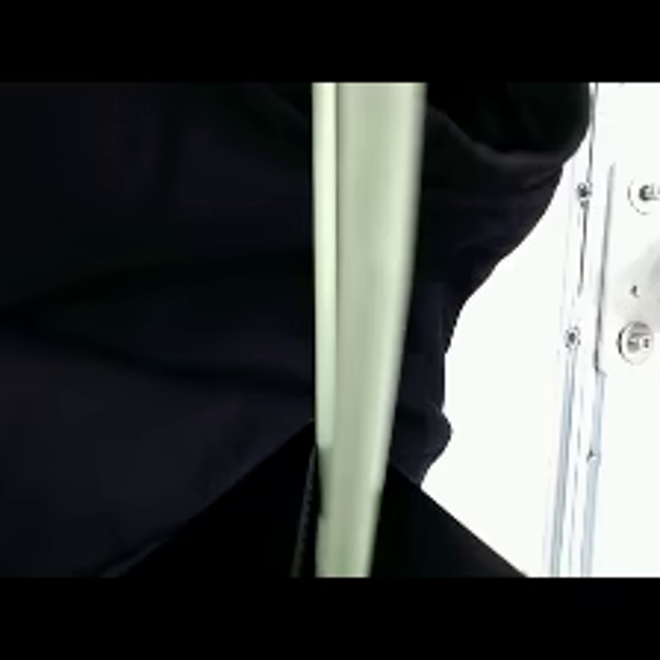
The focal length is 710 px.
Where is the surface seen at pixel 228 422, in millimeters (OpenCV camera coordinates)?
(-28, 29, 250)

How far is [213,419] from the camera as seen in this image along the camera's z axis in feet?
0.82

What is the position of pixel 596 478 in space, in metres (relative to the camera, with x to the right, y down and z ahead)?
(0.142, 0.067, 0.347)

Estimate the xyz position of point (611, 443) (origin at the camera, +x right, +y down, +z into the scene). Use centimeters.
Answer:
(15.0, 5.0, 34.8)

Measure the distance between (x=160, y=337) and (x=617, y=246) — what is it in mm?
228

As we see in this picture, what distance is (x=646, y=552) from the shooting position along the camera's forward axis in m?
0.36

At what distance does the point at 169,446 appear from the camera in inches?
9.70

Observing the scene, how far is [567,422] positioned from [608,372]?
1.31 inches

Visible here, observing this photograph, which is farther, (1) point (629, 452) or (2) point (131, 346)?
(1) point (629, 452)

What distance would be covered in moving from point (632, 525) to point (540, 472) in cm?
6.5

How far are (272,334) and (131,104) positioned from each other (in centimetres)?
9.1

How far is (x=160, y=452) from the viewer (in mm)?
246

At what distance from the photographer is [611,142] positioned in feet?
1.12

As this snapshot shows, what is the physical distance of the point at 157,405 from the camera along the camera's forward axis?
0.24m

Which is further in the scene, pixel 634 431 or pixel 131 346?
pixel 634 431

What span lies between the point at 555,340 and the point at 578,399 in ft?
0.10

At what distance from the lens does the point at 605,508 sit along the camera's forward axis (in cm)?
35.0

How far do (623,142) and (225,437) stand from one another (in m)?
0.24

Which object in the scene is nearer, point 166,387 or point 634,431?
point 166,387

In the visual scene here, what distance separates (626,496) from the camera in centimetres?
35.4

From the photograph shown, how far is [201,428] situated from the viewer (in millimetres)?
248
